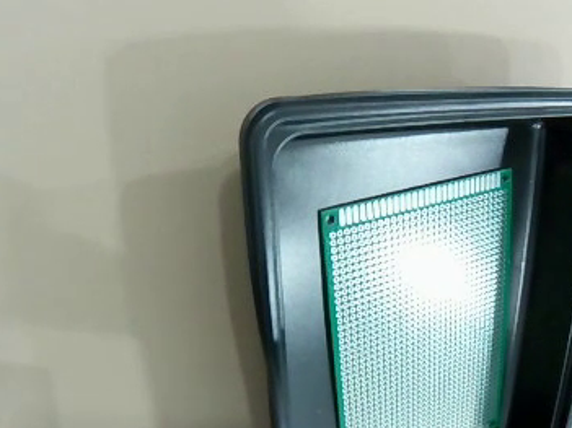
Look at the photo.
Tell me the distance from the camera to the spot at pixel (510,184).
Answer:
8 inches
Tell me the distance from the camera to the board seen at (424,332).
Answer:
8 inches
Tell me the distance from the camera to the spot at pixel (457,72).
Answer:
7 inches
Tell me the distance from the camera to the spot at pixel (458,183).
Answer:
8 inches
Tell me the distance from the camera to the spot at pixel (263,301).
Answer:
6 inches
